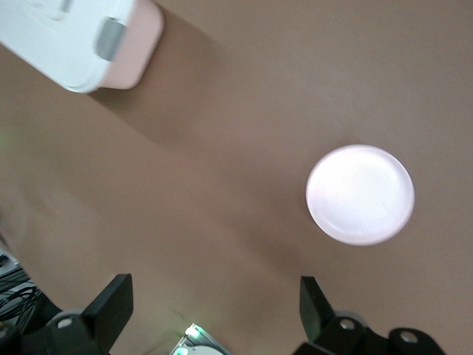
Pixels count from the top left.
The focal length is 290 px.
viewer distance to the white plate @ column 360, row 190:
54 cm
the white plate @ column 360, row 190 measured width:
19 cm
